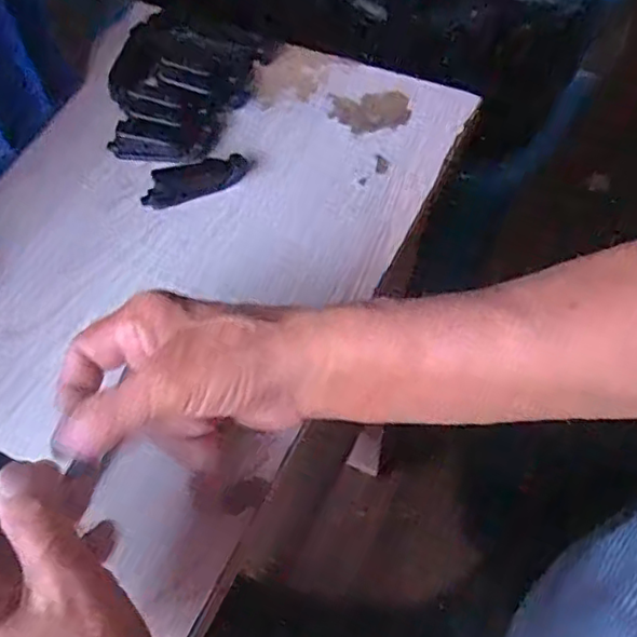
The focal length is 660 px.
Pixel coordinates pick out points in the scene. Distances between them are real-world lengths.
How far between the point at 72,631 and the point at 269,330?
14.3cm

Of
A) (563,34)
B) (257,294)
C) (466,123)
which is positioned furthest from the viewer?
(563,34)

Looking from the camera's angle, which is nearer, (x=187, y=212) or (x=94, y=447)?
(x=94, y=447)

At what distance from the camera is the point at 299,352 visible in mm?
296

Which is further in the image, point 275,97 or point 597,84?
point 597,84

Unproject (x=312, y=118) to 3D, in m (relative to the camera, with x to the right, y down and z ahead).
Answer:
(-0.005, -0.149, 0.509)

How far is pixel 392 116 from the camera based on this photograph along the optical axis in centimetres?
50.8

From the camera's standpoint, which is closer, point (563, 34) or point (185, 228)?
point (185, 228)

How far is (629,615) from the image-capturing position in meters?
0.289

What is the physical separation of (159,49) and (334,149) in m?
0.168

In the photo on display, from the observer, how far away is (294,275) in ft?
1.503

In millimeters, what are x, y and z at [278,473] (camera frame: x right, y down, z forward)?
(-22, 86, 363)

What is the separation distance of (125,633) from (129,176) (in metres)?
0.334

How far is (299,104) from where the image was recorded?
1.708ft

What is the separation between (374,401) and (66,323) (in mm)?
227

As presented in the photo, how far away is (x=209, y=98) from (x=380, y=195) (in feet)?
0.511

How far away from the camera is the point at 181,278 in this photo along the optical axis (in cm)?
45.0

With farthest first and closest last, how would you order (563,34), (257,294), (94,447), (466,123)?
(563,34)
(466,123)
(257,294)
(94,447)

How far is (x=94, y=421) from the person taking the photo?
0.940ft

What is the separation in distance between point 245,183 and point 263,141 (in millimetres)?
38

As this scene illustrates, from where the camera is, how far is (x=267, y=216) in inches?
18.54

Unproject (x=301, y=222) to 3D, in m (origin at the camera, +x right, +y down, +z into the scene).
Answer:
(-0.012, -0.067, 0.470)

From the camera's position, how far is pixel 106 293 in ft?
1.448
